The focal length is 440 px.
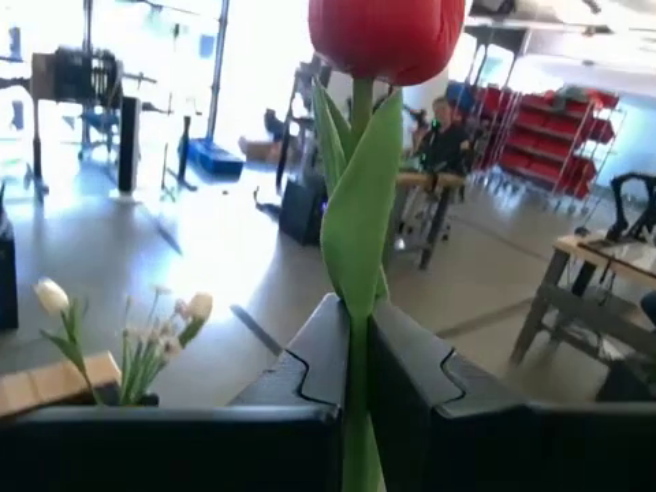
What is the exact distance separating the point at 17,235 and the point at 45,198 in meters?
0.762

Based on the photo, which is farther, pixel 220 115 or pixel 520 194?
pixel 520 194

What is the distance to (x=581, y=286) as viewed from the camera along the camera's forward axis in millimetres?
2817

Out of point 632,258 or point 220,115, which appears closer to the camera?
point 632,258

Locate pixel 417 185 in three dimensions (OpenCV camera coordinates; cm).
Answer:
(65.8, -45.0, 329.7)

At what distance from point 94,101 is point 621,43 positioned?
5.783 m

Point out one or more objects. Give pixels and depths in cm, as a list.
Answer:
- red tulip (366, 34): 9.0 cm

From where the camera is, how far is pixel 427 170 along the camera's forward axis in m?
3.467

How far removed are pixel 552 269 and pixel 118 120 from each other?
157.03 inches

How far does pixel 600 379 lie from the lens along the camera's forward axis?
2.773 metres

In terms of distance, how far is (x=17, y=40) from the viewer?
3589 millimetres

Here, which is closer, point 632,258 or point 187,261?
point 632,258

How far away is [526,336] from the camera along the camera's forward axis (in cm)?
276.3

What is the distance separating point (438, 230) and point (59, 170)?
11.822ft

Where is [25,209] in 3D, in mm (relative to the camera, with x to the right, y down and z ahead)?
(-2288, -273, 3286)

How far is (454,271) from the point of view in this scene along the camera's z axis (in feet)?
12.757

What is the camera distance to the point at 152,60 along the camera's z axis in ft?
14.427

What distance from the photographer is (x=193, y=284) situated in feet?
9.311
